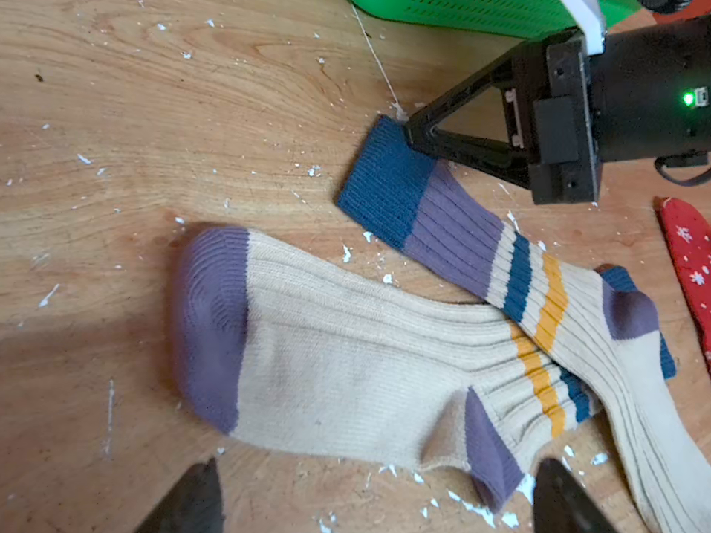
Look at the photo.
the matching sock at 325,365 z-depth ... 19.9 centimeters
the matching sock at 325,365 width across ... 7.4 centimeters
